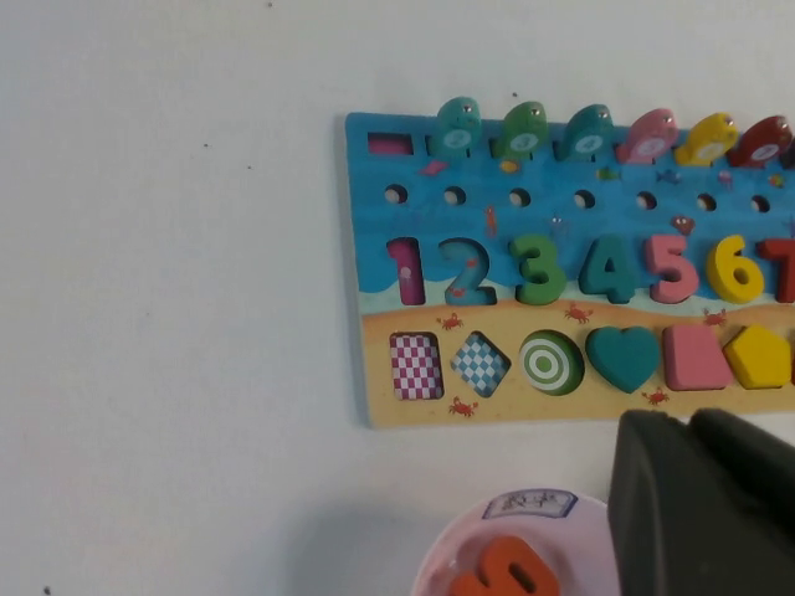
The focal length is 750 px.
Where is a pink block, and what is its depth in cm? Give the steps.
Position in the image: (697, 366)
Edges: (697, 326), (699, 389)
Apparent span = sqrt((699 - 697)^2 + (389 - 326)^2) = 63 px
True span: about 3.5 cm
Distance from the camera = focal length * true span / apparent span = 750 * 3.5 / 63 = 41.7 cm
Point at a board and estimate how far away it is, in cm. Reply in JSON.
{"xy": [573, 276], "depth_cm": 40.5}
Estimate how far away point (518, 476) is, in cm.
35.7
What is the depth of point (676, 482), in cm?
8.8
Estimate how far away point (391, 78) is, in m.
0.445
